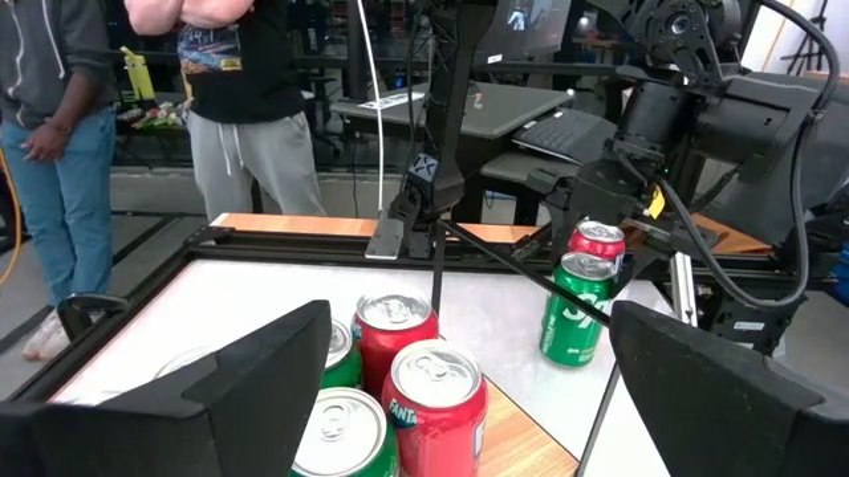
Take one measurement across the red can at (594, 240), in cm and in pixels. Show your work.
True size ≈ 5.7 cm
Edge pixels: (570, 233), (625, 249)
Size in pixels = √((625 - 570)² + (249 - 233)²) = 57 px
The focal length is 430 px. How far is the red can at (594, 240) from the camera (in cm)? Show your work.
Depth = focal length × true size / size in pixels = 430 × 5.7 / 57 = 43.0 cm
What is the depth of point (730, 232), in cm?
105.5
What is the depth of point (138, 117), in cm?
177.2
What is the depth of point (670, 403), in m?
0.083
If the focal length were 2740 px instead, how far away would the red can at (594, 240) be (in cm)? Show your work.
Depth = focal length × true size / size in pixels = 2740 × 5.7 / 57 = 274.0 cm
